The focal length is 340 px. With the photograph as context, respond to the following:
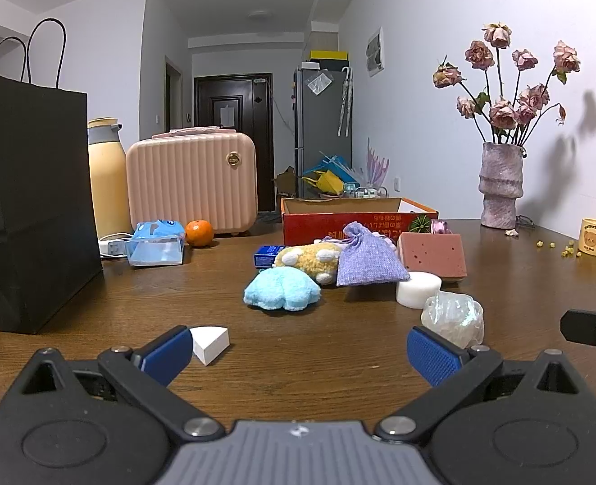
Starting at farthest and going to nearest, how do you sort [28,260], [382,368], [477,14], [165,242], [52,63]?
[52,63]
[477,14]
[165,242]
[28,260]
[382,368]

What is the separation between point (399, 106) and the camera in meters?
2.014

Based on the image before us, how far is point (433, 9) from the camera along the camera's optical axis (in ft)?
4.416

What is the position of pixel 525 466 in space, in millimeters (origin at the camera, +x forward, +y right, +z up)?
(39, 40, -39)

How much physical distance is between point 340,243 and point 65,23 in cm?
355.8

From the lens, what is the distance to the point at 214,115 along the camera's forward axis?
15.319 ft

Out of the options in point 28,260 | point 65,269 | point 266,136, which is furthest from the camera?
point 266,136

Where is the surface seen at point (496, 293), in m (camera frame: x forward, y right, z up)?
(0.430, 0.290, -0.075)

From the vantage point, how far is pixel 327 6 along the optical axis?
3.014 meters

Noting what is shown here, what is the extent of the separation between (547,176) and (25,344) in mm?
1283

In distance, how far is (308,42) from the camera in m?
3.766

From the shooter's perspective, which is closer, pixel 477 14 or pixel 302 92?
pixel 477 14

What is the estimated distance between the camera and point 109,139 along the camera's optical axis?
708 mm

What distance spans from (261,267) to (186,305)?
16.6 centimetres

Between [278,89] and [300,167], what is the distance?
2066 mm

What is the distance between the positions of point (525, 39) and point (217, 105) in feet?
14.839

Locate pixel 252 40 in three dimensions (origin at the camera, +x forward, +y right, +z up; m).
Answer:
(4.162, -0.646, 2.874)

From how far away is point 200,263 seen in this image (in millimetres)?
591

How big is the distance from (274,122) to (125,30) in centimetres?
277.9

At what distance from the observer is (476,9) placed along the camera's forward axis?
1.010 metres

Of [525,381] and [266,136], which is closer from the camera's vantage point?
[525,381]

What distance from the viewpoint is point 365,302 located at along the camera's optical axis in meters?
0.428

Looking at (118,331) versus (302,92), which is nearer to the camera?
(118,331)
